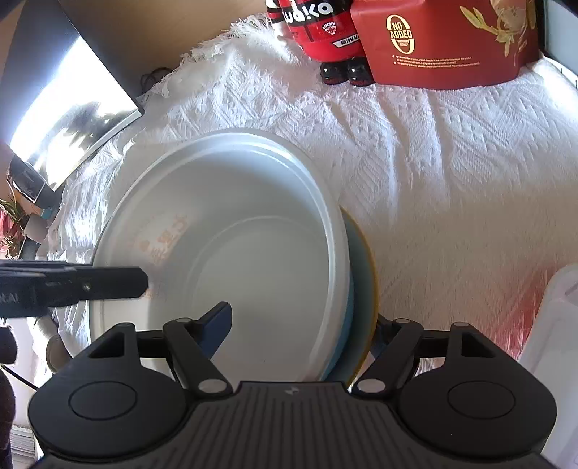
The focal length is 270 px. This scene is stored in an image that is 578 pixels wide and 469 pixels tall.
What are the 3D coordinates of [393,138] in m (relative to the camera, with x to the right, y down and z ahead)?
(0.096, -0.100, 0.229)

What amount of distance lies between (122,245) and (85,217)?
1.606 feet

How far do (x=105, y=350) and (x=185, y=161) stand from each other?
0.306 ft

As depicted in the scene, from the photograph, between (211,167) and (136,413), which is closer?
(136,413)

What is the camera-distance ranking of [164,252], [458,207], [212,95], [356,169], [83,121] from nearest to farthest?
1. [164,252]
2. [458,207]
3. [356,169]
4. [212,95]
5. [83,121]

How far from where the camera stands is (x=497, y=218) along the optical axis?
0.517 feet

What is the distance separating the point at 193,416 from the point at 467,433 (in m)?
0.055

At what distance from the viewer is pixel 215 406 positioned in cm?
4.7

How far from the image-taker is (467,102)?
0.207m

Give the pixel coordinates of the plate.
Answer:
(363, 289)

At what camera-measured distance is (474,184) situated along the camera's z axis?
17.6cm

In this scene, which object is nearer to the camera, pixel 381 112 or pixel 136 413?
pixel 136 413

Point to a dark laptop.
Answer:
(61,108)

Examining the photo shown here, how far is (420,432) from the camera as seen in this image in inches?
1.50

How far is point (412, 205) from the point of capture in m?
0.196

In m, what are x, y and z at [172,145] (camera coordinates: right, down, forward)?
(-0.205, -0.169, 0.407)

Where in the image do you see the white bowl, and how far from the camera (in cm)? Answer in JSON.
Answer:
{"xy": [231, 245], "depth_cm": 15.0}

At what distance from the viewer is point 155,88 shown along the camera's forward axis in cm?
39.5

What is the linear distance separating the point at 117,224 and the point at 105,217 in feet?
1.132

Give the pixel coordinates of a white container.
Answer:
(556, 361)

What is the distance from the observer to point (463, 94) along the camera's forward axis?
21.5 centimetres
